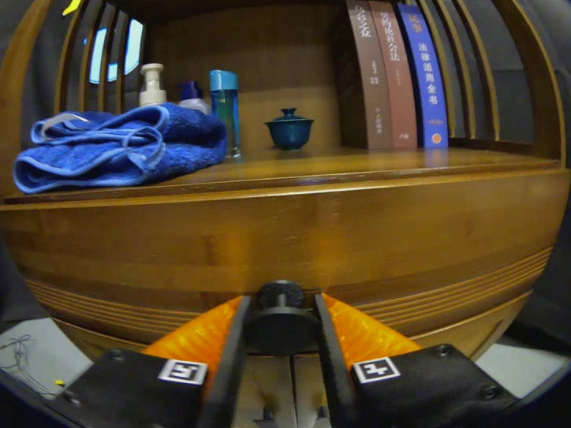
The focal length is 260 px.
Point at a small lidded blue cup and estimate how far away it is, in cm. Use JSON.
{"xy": [289, 129], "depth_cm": 36.2}
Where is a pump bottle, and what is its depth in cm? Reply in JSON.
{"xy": [152, 85], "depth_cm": 33.1}
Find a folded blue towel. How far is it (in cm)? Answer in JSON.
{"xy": [119, 148], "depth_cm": 15.1}
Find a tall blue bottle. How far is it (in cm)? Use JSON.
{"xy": [224, 108], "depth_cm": 34.0}
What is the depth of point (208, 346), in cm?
8.7
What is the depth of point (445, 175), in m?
0.138
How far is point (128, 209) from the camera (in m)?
0.133
